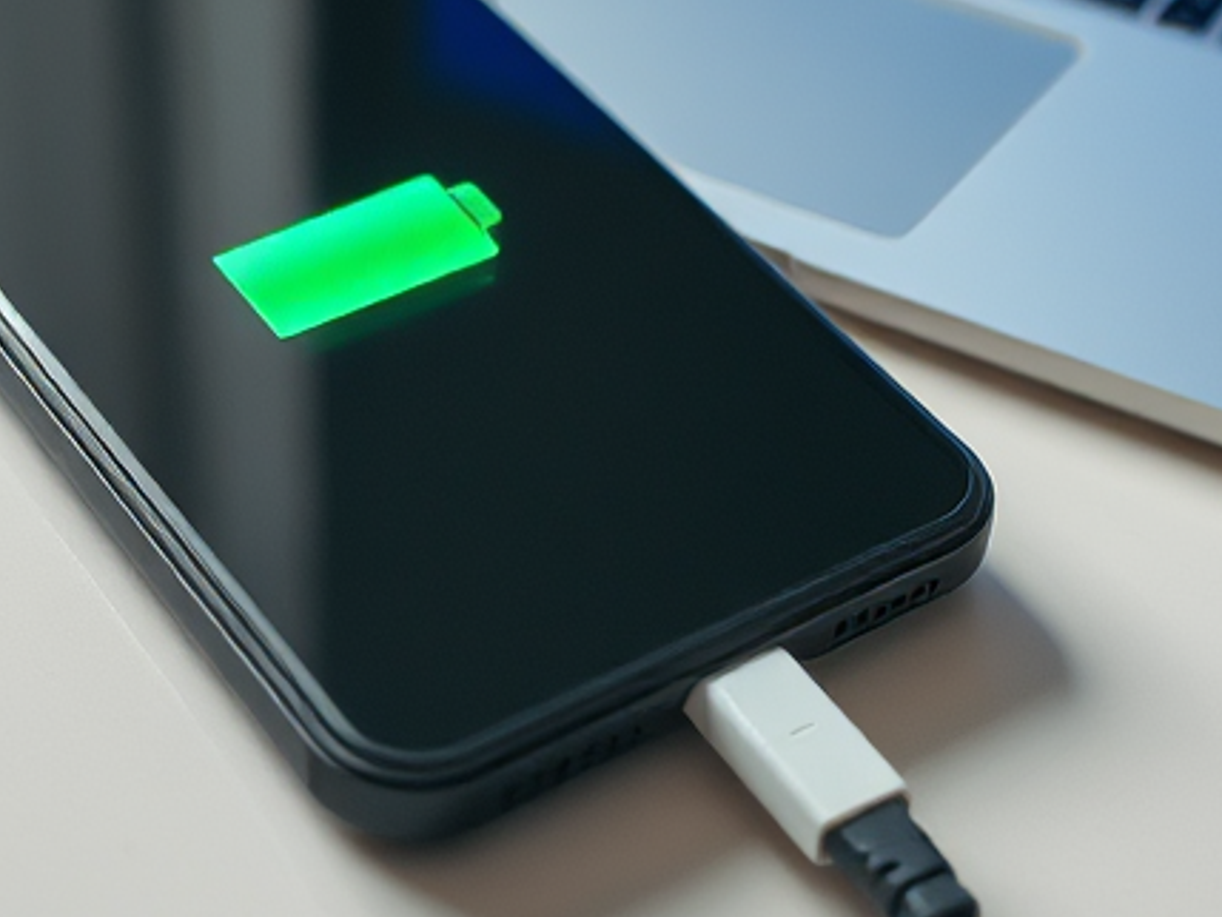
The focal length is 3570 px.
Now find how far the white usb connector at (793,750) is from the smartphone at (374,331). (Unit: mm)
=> Around 83mm.
